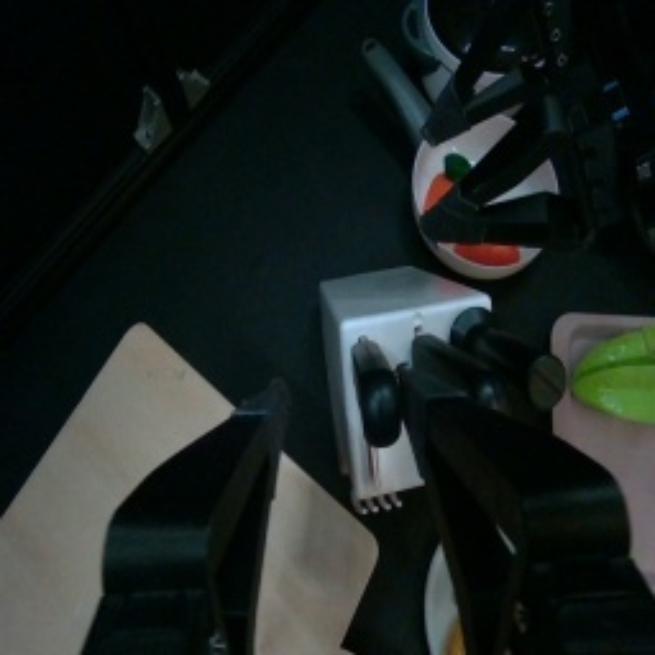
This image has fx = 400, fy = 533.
### What's the camera's distance to the white knife block at (390, 328)? Measure in millimeters. Reply in plain English.
Close to 194 millimeters.

### So how far away from us is point (254, 37) in this picture? Measure in millimeters. Reply in plain English.
Close to 395 millimeters.

### Estimate the camera's range to point (356, 257). Measure in millimeters. Reply in plain English.
Roughly 351 millimeters from the viewpoint.

### Of the two, point (635, 456) and point (129, 346), which is closest to the camera? Reply in plain English.
Point (129, 346) is in front.

### which one closer to camera, point (640, 362) or point (323, 200)? Reply in plain English.
Point (640, 362) is closest.

### depth from camera for point (124, 246)
Measure in millimeters. Reply in plain English.
I'd estimate 354 millimeters.

